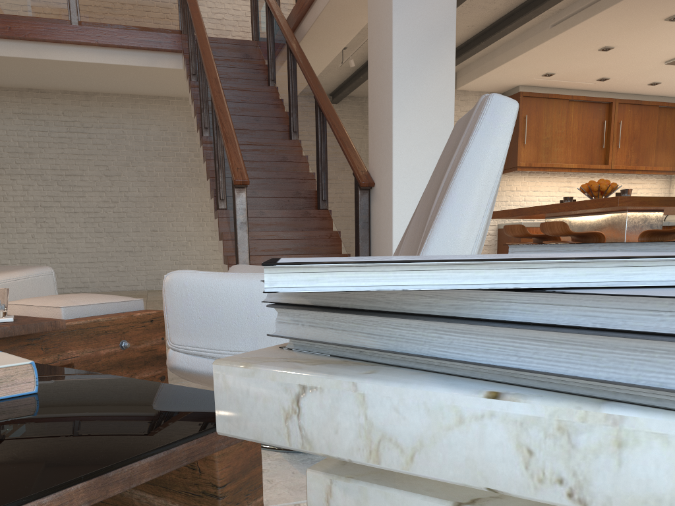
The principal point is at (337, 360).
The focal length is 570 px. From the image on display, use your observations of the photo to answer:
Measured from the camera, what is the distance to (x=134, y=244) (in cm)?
880

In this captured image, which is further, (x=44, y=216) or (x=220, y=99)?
(x=44, y=216)

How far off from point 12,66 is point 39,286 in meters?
5.99

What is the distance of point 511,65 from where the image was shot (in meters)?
7.24

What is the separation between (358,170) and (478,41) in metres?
3.93

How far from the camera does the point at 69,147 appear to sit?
27.3 feet

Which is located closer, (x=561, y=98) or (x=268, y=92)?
(x=268, y=92)

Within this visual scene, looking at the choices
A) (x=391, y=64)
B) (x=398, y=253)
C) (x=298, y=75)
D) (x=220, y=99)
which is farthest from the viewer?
(x=298, y=75)

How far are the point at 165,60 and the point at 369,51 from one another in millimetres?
4331

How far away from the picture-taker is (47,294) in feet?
9.18

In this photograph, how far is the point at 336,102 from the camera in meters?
9.25

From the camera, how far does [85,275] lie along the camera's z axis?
867cm

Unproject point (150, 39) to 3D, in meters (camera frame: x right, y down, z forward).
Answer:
(-2.29, -3.93, 7.04)

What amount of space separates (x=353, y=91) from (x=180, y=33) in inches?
117

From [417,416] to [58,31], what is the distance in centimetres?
820

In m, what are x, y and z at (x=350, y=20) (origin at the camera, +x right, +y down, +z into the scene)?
(0.13, -3.46, 5.84)

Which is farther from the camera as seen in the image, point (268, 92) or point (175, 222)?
point (175, 222)

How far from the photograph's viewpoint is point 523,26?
6555 millimetres

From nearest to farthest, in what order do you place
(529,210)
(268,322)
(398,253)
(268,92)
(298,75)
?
(268,322)
(398,253)
(529,210)
(298,75)
(268,92)

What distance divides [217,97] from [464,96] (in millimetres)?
5029

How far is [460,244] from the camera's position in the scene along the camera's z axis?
1545 mm

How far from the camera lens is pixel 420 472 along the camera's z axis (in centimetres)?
34

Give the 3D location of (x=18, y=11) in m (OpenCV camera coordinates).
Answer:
(-3.70, -4.04, 6.66)
